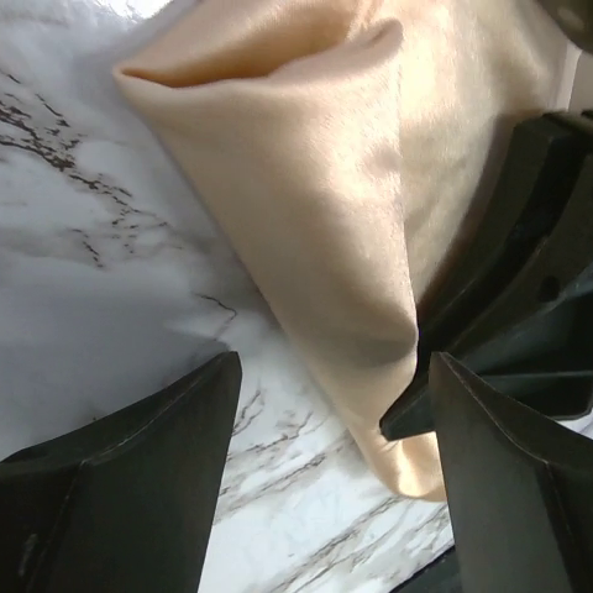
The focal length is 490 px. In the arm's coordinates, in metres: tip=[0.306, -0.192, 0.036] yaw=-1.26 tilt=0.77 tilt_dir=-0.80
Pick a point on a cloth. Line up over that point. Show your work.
Cloth: at (334, 126)
Going straight down, the gripper lands at: (317, 352)
Offset right in the image ≈ -0.005 m (measured in the arm's xy plane; from this camera angle, the point appears right of the landing spot)
Offset up in the image ≈ 0.073 m
Image right, in the arm's axes = (cos(yaw), sin(yaw)) = (cos(-1.26), sin(-1.26)) = (0.306, -0.952)
Image up, in the arm's axes = (-sin(yaw), cos(yaw)) = (0.952, 0.306)
Move = offset right · image right + offset up · image up = -0.005 · (0.306, -0.952) + 0.073 · (0.952, 0.306) = (0.068, 0.027) m
Goal = tip + move = (0.306, -0.192) + (0.068, 0.027) = (0.374, -0.165) m
Distance to move = √(0.068² + 0.027²) = 0.073 m
Lined up already (within 0.02 m)? 0.073 ≥ 0.02, so no
